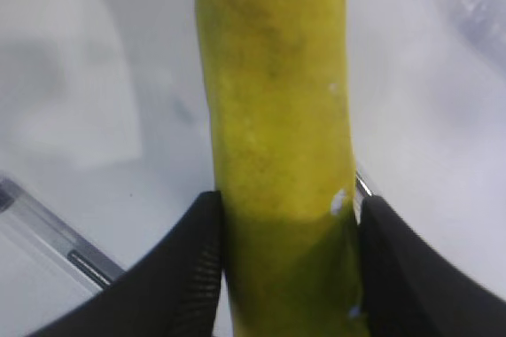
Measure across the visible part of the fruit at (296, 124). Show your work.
True size ≈ 3.4 cm
Edge pixels: (211, 129), (349, 121)
Size in the image = sqrt((349 - 211)^2 + (129 - 121)^2) = 138 px
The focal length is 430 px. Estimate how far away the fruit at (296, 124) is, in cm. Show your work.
Distance from the camera = focal length * true size / size in the image = 430 * 3.4 / 138 = 10.6 cm
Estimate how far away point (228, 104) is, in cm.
9.9
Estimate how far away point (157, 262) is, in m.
0.084
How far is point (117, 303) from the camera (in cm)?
7.0
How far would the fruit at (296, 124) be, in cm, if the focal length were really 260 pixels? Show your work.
Distance from the camera = focal length * true size / size in the image = 260 * 3.4 / 138 = 6.4 cm
